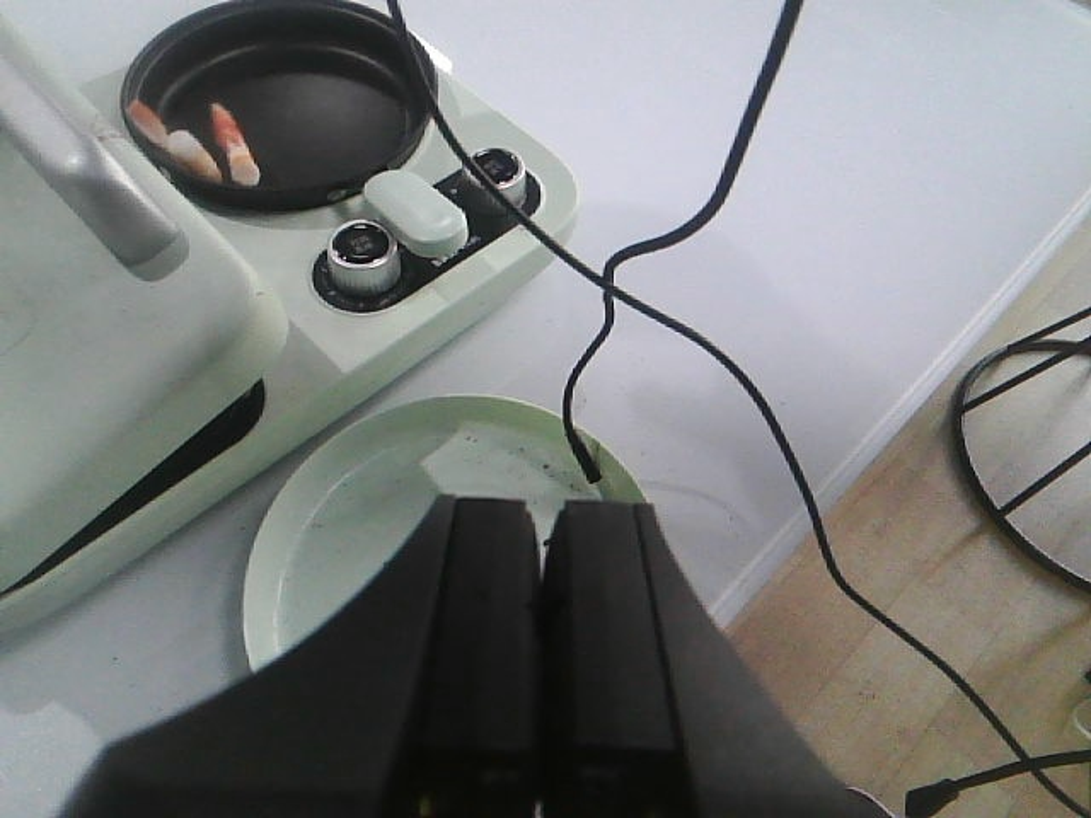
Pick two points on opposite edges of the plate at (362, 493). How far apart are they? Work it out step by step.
True size ≈ 15.8 cm
Opposite edges: (247, 571), (562, 434)
Apparent size = √((562 − 247)² + (571 − 434)²) = 344 px
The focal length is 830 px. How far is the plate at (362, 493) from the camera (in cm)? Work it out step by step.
Distance = focal length × true size ÷ apparent size = 830 × 15.8 ÷ 344 = 38.1 cm
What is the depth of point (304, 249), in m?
0.42
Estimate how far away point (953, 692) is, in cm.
113.5
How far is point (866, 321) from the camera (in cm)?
49.3
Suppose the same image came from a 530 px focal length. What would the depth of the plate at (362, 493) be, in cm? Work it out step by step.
Distance = focal length × true size ÷ apparent size = 530 × 15.8 ÷ 344 = 24.3 cm
